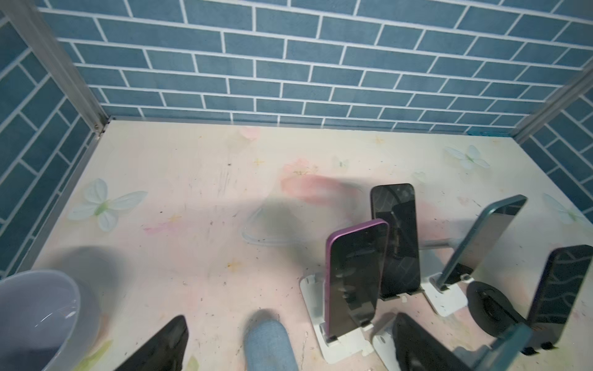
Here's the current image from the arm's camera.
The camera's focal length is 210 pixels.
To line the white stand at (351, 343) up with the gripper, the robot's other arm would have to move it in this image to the left.
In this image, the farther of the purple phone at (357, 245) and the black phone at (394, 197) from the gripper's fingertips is the black phone.
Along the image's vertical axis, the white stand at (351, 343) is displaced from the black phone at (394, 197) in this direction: down.
